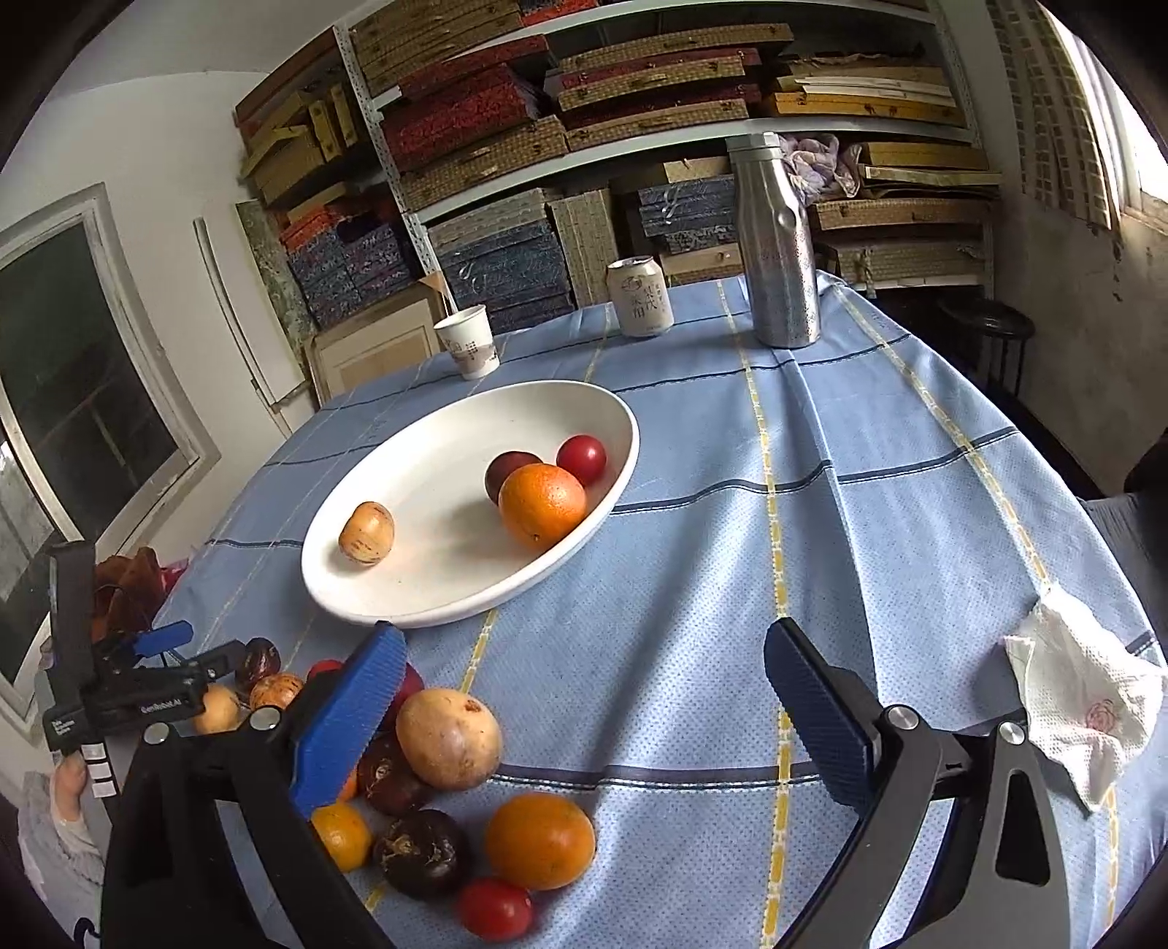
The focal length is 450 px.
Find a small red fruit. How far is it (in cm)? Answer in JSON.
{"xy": [582, 459], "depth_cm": 27.8}
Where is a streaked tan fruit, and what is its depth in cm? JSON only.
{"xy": [366, 532], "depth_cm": 27.2}
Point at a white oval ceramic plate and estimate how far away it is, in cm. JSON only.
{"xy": [409, 584], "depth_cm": 26.3}
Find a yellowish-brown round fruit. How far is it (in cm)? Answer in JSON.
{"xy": [449, 738], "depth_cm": 14.6}
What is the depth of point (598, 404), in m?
0.332
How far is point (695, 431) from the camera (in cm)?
31.8
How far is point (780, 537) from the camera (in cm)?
21.9
